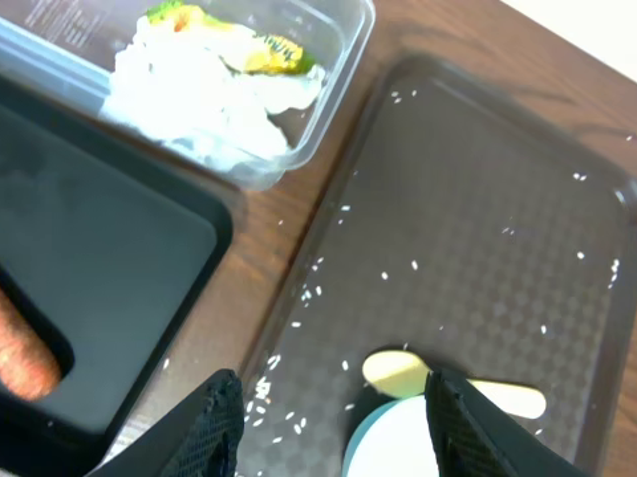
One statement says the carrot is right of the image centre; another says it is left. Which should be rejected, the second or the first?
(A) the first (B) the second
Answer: A
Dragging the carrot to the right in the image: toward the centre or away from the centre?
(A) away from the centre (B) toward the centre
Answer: B
